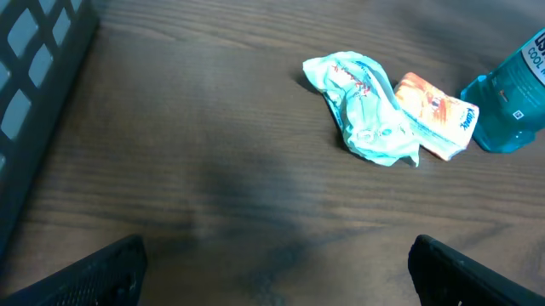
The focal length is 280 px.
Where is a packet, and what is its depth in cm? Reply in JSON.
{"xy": [347, 76], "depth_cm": 22.5}
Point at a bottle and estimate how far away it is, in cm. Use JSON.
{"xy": [506, 93], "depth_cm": 23.9}
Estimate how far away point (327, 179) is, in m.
0.215
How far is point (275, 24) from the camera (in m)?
0.298
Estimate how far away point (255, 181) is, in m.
0.202
